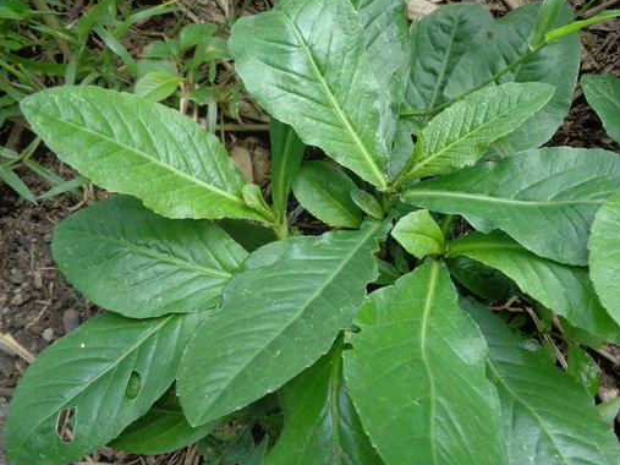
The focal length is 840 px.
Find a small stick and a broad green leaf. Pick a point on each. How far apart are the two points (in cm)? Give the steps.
Small stick: pixel (615, 0), depth ≈ 47.8 cm
Broad green leaf: pixel (141, 151), depth ≈ 37.8 cm
Offset in the image plane ≈ 26.2 cm
Depth offset = 47.8 - 37.8 = 10.0 cm
Distance = √(offset in the image plane² + depth offset²) = √(26.2² + 10.0²) = 28.0 cm
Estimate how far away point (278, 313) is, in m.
0.341
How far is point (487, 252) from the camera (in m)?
0.370
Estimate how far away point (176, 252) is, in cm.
39.3
